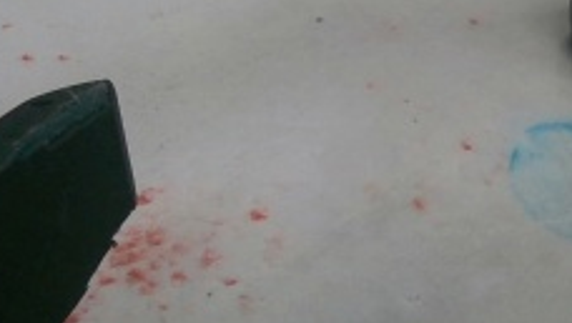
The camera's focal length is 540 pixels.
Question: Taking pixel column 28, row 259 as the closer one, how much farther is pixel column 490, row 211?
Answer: 8.1 centimeters

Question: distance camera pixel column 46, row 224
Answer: 7.1 centimeters

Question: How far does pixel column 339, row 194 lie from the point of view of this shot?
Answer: 15.8 centimeters

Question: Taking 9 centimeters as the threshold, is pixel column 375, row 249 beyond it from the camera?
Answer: yes

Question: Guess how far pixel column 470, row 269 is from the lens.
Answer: 13.8 centimeters

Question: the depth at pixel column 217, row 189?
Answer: 16.2 centimeters

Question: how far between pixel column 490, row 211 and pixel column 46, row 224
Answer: 11.8 centimeters

